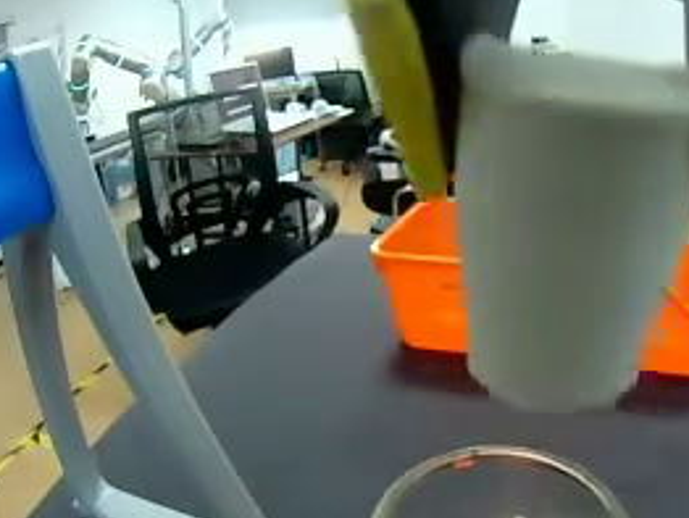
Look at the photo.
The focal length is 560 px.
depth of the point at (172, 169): 1.65 m
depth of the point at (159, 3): 5.23 m
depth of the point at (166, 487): 0.34 m
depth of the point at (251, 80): 2.28 m
